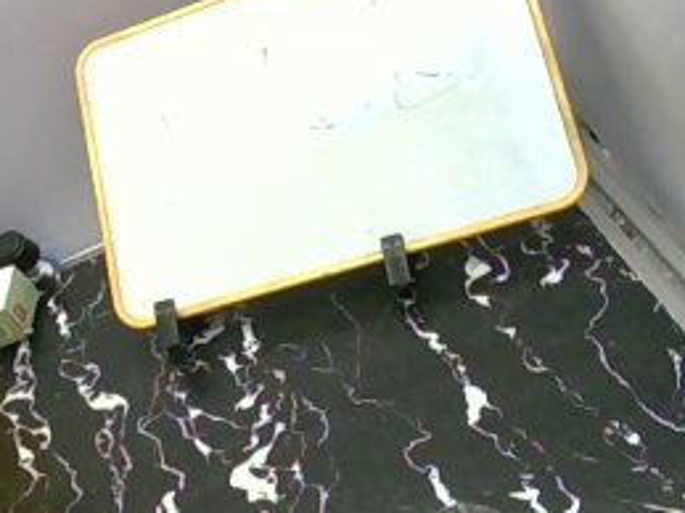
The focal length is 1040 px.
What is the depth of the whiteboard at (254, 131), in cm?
65.1
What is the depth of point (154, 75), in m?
0.694
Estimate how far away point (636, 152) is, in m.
0.626
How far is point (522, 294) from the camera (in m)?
0.593
